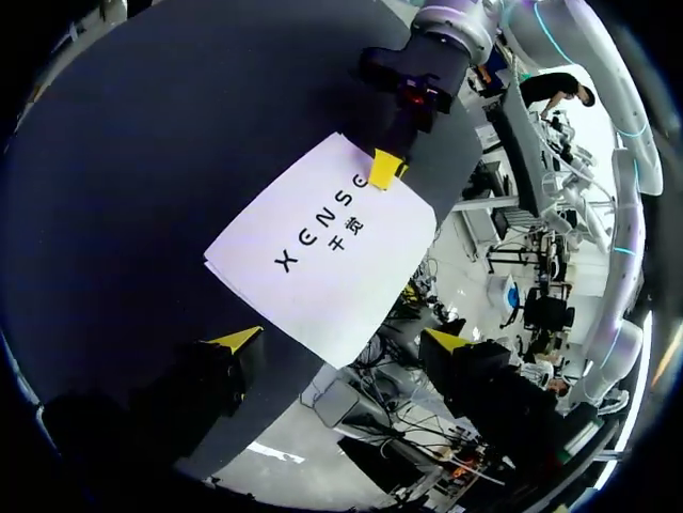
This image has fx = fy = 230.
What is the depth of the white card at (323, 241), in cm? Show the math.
Actual span: about 15.7 cm
Endpoints: (262, 193), (396, 299)
Apparent span = sqrt((396 - 262)^2 + (299 - 193)^2) = 171 px
Depth = focal length * actual span / apparent span = 230 * 15.7 / 171 = 21.1 cm
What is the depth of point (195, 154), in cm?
18.8
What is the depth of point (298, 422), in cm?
102.8
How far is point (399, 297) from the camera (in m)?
1.216
